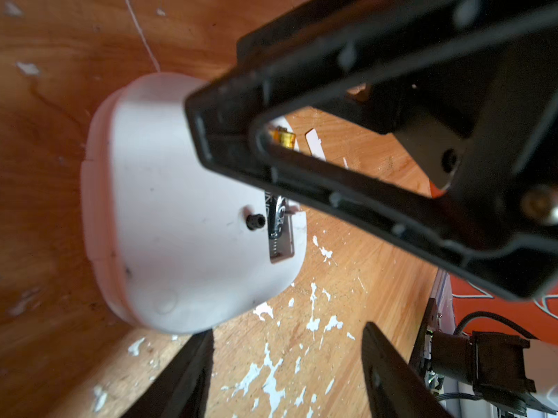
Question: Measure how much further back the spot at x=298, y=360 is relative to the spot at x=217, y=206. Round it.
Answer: 9 cm

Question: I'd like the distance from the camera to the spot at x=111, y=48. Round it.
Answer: 10 cm

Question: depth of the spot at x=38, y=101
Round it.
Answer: 8 cm

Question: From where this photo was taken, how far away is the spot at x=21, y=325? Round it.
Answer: 8 cm

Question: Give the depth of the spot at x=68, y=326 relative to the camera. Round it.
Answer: 9 cm

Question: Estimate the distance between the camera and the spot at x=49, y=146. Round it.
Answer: 9 cm

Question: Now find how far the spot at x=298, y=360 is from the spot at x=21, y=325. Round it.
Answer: 15 cm

